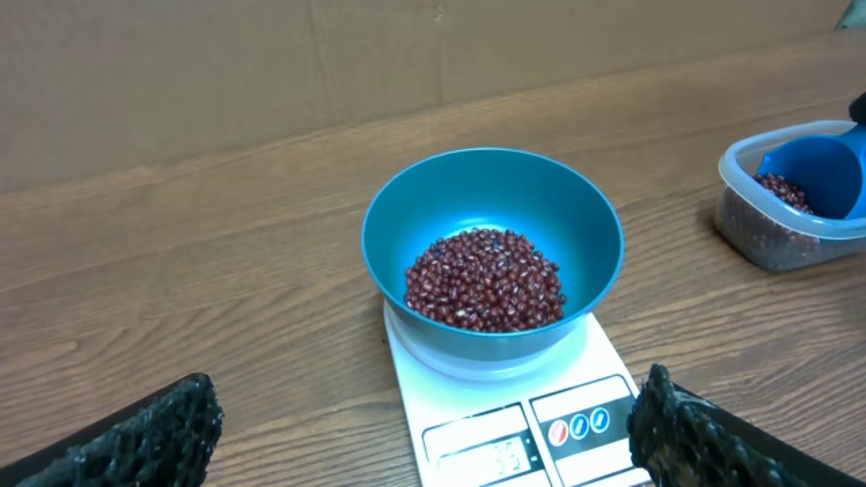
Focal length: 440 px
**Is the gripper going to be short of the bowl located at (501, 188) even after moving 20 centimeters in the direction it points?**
yes

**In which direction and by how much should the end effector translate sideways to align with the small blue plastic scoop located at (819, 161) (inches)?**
12.6 inches to the right

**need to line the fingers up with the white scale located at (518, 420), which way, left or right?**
right

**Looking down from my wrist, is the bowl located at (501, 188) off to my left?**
no

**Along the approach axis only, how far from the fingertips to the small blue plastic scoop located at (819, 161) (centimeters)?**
28.5 centimeters

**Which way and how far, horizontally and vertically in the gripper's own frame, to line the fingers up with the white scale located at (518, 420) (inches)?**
2.2 inches to the right, then 6.0 inches down

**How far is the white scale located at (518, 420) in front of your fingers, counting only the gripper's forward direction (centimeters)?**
13.3 centimeters

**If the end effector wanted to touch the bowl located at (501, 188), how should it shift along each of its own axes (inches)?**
2.1 inches to the right, then 1.8 inches down, then 10.7 inches forward

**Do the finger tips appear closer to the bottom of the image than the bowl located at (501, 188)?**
yes

